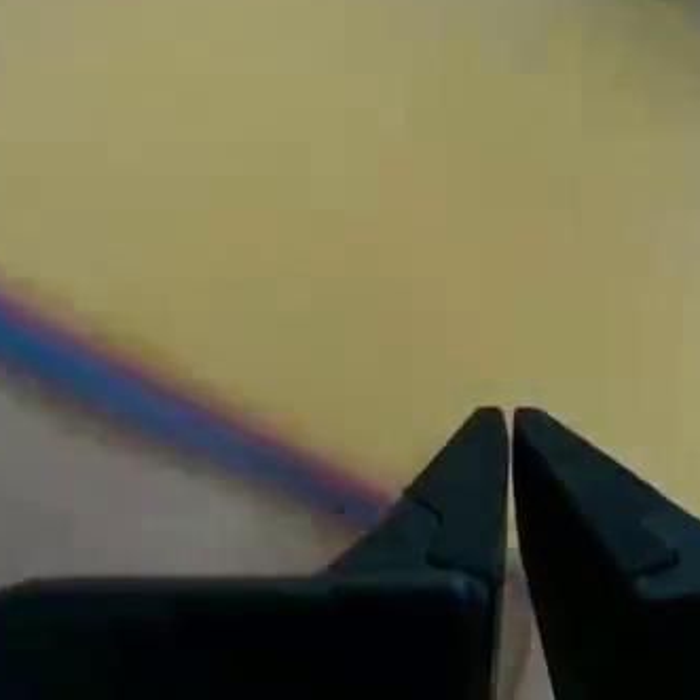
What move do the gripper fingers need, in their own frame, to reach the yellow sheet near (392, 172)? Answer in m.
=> left: 0.024 metres, up: 0.035 metres and forward: 0.064 metres
